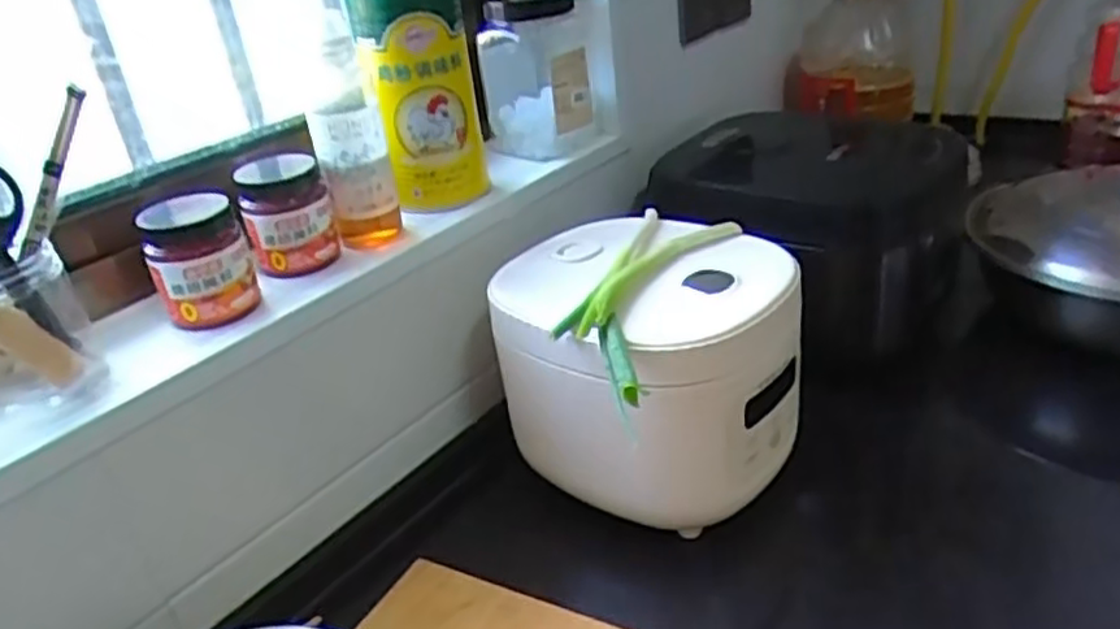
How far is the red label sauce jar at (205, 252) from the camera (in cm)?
62.0
